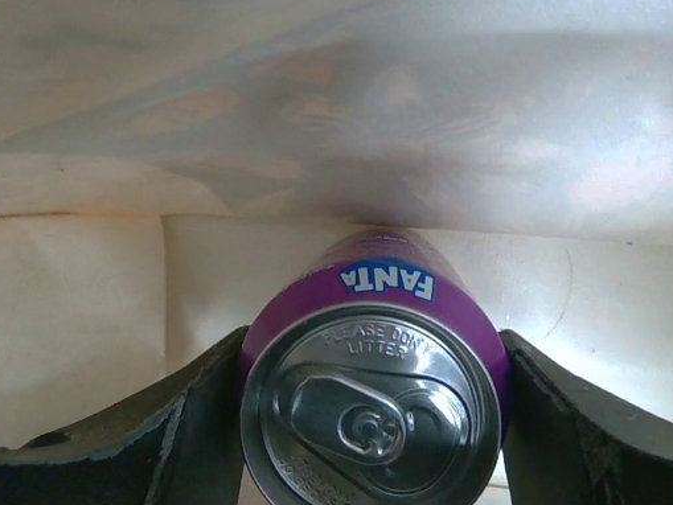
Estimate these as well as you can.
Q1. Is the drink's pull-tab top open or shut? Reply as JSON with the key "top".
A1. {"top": "shut"}

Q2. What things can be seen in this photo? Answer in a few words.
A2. A purple Fanta can, dark gripper fingers, a pale surface and a cloudy, see-through sheet

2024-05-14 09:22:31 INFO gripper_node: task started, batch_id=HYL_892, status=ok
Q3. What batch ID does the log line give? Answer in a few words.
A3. HYL_892

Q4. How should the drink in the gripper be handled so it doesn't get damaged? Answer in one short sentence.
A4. Hold it firmly but don't squeeze hard, since the thin metal sides could dent.

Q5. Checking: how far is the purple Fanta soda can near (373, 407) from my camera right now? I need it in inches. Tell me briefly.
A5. The purple Fanta soda can near (373, 407) has a depth from the camera of 4.0 inches.

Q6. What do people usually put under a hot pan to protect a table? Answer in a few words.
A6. A trivet or heatproof mat

